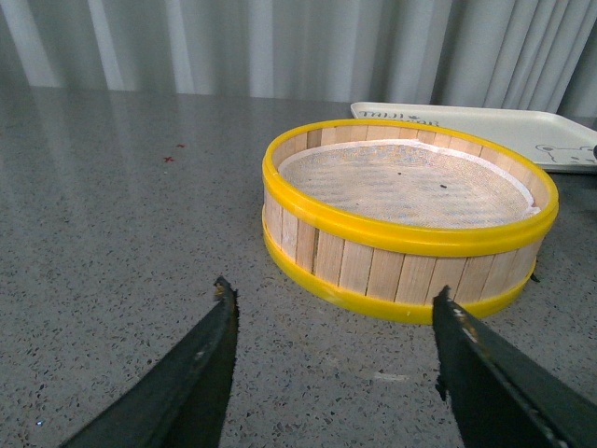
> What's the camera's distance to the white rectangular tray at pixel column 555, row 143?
57.8cm
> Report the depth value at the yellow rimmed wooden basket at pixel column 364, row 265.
22.0cm
